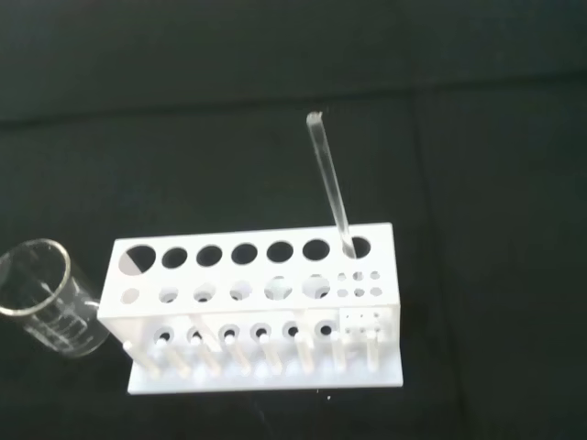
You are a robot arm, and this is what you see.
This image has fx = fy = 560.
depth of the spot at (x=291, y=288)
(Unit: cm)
42.5
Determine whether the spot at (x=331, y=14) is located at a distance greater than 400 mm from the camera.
yes
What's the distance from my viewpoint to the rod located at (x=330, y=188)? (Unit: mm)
343
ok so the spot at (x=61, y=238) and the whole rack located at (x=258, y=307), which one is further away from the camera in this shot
spot at (x=61, y=238)
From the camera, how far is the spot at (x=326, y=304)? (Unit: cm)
40.2
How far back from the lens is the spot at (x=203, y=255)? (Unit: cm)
45.0
